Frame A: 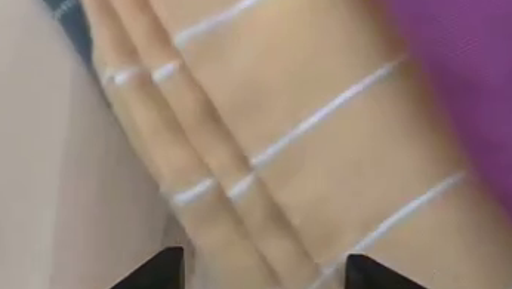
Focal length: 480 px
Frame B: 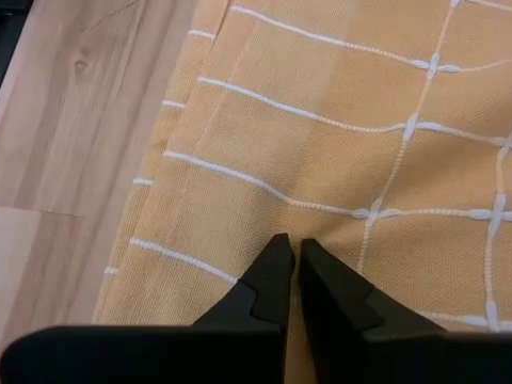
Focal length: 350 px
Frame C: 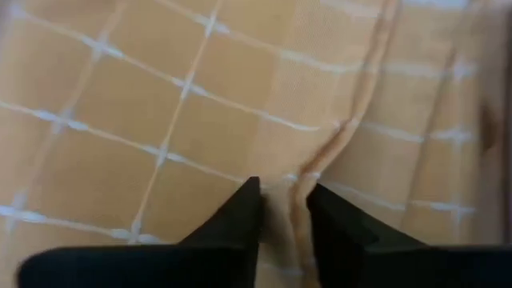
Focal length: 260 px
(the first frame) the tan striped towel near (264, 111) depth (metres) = 0.13
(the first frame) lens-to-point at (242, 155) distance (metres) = 0.13
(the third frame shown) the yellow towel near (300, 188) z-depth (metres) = 0.10
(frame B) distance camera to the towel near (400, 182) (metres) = 0.11
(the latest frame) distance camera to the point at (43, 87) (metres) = 0.09
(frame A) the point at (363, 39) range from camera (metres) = 0.13
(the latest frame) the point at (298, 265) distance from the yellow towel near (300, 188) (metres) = 0.03
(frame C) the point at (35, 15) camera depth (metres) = 0.09
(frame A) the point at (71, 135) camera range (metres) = 0.14
